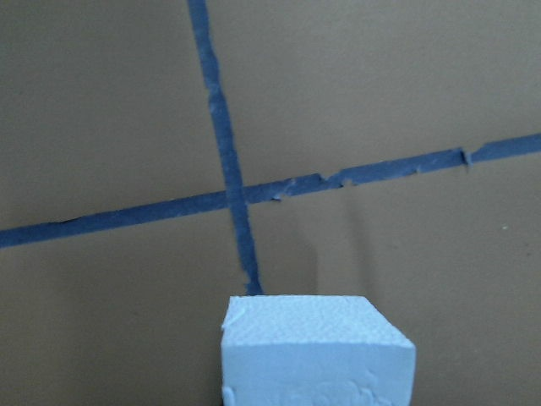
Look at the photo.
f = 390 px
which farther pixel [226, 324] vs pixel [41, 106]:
Pixel [41, 106]
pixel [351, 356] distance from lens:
11.7 cm
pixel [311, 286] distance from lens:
21.2 cm
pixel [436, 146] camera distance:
21.1 cm
